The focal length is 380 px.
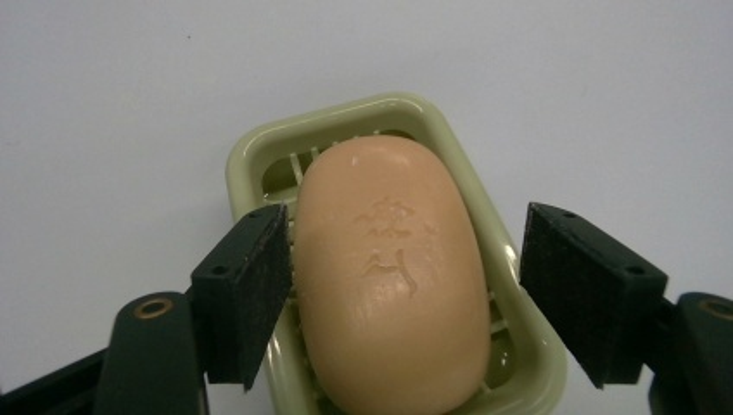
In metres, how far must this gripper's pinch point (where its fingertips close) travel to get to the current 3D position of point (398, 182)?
0.016

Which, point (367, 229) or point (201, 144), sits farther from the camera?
point (201, 144)

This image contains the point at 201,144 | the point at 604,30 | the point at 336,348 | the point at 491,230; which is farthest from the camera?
the point at 604,30

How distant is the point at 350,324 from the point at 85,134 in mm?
167

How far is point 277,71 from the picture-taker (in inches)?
7.74

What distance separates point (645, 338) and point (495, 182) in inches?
4.26

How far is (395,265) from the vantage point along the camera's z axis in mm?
105

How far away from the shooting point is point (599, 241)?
0.076m

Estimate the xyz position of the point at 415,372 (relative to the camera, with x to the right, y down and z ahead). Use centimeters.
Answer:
(1.3, 4.3, 9.7)

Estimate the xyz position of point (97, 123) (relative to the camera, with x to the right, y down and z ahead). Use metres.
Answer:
(-0.132, -0.041, 0.182)

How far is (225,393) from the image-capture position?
0.429ft

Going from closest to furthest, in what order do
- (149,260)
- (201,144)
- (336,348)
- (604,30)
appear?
(336,348) < (149,260) < (201,144) < (604,30)

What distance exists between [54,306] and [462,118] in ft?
0.628

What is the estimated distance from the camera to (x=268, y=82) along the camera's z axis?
193 mm

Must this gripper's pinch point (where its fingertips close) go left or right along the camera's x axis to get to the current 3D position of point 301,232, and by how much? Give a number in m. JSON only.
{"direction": "left", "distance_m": 0.029}

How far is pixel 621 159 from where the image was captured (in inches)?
6.86

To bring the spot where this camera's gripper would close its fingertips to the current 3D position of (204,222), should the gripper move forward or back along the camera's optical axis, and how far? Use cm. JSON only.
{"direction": "forward", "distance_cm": 4.7}

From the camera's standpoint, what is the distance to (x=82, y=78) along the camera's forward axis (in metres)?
0.194

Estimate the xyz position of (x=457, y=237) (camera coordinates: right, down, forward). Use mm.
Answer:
(27, 9, 112)

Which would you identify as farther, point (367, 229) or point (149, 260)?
point (149, 260)

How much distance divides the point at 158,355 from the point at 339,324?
0.172ft

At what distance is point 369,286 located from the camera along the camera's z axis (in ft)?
0.336

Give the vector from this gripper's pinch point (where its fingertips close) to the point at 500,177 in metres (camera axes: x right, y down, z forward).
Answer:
(0.051, -0.021, 0.057)

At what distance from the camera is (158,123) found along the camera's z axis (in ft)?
0.597

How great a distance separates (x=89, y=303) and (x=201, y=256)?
1.76 inches

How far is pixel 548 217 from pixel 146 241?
0.498 ft

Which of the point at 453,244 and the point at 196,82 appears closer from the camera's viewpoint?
the point at 453,244
